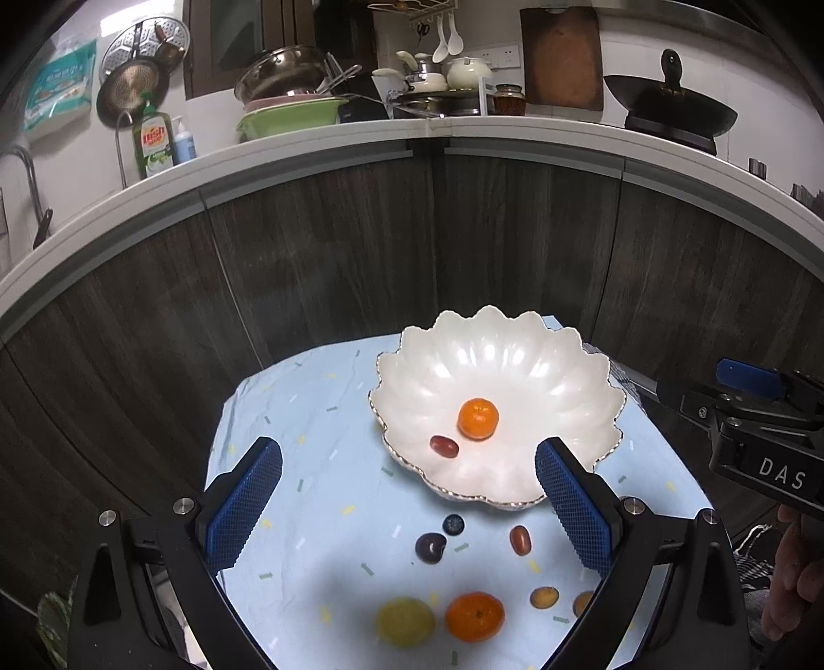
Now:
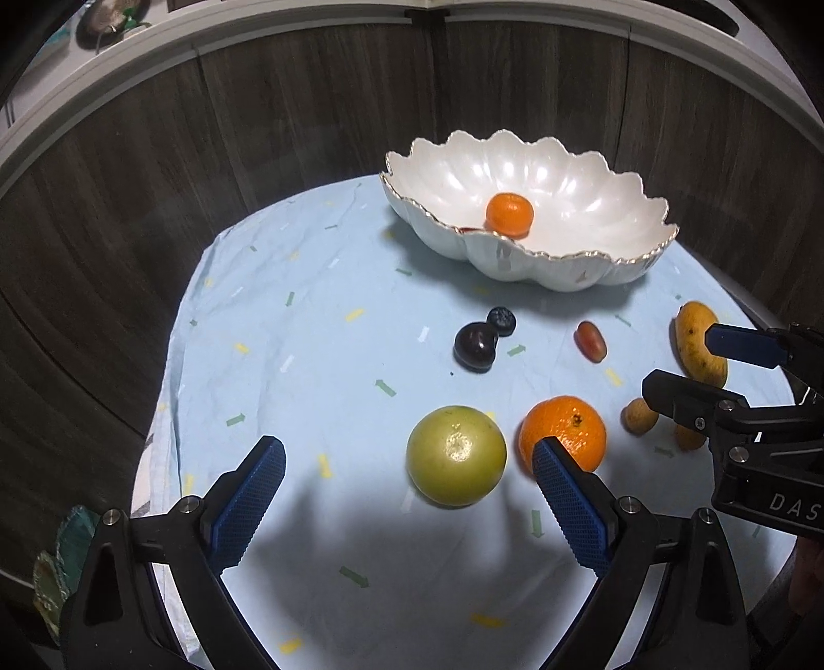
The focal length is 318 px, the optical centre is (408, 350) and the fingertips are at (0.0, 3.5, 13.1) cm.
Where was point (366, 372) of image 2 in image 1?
[355, 556]
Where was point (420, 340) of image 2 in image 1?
[393, 536]
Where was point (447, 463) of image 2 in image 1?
[402, 626]
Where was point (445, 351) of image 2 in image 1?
[409, 546]
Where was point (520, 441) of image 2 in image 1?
[448, 616]
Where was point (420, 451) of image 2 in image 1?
[384, 622]
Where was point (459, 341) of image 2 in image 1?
[418, 544]
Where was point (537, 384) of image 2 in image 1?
[472, 572]
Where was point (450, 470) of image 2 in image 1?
[403, 630]
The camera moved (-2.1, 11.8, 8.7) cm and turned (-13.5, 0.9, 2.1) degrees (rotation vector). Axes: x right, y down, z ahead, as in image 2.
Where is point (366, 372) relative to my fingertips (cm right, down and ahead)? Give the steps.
Match in image 1: (355, 556)
Lens distortion: too large to triangulate
Estimated depth ≈ 20.0 cm
Right of the camera = (x - centre x) × depth / focal length = (366 - 408) × 20.0 / 318 = -2.6 cm
Down from the camera = (y - centre y) × depth / focal length = (372 - 350) × 20.0 / 318 = 1.4 cm
From the fingertips = (right, down, depth) - fingertips = (-2.6, 1.4, 20.0) - (0.0, 3.5, 13.1) = (-2.6, -2.1, 6.9) cm
Between the fingers? no
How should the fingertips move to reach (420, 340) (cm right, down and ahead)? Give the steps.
Match in image 1: (393, 536)
Lens distortion: too large to triangulate
Estimated depth ≈ 21.5 cm
Right of the camera = (x - centre x) × depth / focal length = (420 - 408) × 21.5 / 318 = 0.8 cm
Down from the camera = (y - centre y) × depth / focal length = (340 - 350) × 21.5 / 318 = -0.7 cm
From the fingertips = (right, down, depth) - fingertips = (0.8, -0.7, 21.5) - (0.0, 3.5, 13.1) = (0.8, -4.2, 8.4) cm
Between the fingers? no
